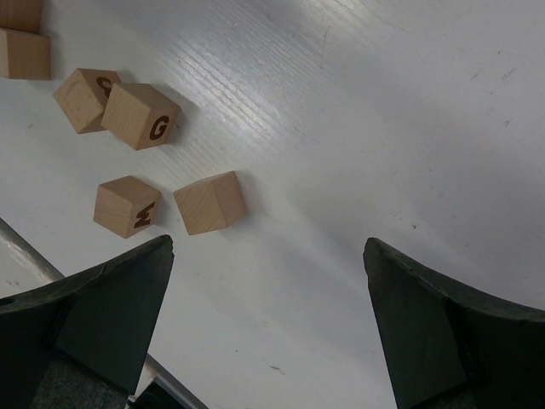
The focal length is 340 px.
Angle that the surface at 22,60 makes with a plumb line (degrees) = 1
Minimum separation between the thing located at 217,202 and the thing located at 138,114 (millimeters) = 33
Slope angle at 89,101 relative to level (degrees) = 3
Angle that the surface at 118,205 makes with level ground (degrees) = 3
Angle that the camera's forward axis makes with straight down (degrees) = 27
